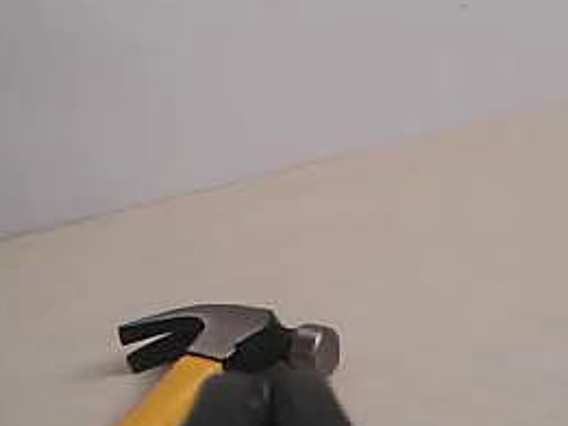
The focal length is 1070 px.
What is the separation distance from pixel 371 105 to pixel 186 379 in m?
0.248

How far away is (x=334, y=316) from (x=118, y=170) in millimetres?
215

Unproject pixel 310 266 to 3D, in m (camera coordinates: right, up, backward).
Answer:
(0.014, -0.028, -0.574)

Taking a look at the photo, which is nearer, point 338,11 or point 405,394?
point 405,394

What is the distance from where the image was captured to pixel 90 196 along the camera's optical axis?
27.14 inches

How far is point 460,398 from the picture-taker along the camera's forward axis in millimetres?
452

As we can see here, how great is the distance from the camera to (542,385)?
445mm

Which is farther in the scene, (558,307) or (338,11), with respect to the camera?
(338,11)

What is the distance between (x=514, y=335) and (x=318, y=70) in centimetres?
23.5

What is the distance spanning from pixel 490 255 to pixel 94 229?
26.4 cm

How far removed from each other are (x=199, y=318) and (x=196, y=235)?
120mm

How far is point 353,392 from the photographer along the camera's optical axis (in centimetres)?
47.2

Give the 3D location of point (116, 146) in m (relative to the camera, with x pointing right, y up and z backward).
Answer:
(-0.106, 0.042, -0.671)

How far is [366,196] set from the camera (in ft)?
2.059

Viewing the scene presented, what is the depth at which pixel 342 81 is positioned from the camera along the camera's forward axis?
0.653 m

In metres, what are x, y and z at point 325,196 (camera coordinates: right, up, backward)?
(0.025, 0.010, -0.641)

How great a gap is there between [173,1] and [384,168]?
0.162 m

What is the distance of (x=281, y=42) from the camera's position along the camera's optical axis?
637 mm

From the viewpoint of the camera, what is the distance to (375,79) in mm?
653

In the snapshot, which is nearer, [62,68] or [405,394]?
[405,394]

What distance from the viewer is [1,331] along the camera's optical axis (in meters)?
0.599
